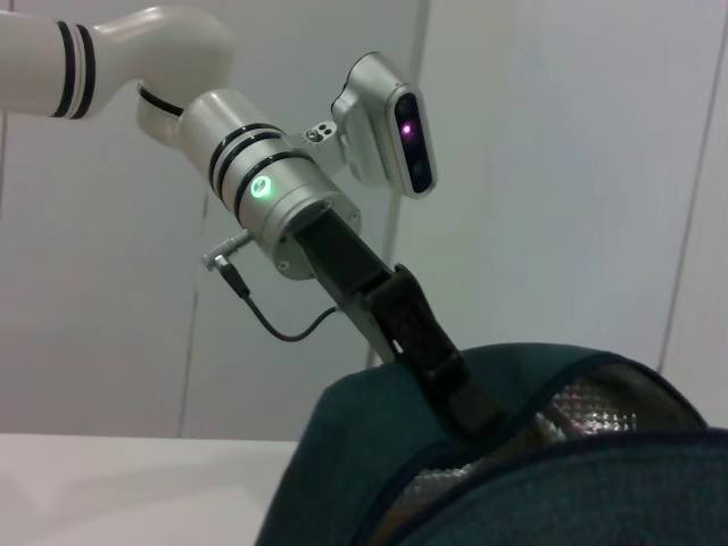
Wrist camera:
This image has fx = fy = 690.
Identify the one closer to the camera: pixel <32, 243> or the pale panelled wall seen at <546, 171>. The pale panelled wall seen at <546, 171>.
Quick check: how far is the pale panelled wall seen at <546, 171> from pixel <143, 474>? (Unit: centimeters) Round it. 50 cm.
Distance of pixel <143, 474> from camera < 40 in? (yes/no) Yes.
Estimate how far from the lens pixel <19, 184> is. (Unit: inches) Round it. 49 in.
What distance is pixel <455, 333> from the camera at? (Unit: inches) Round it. 37 in.
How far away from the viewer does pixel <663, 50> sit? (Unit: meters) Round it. 0.57 m.
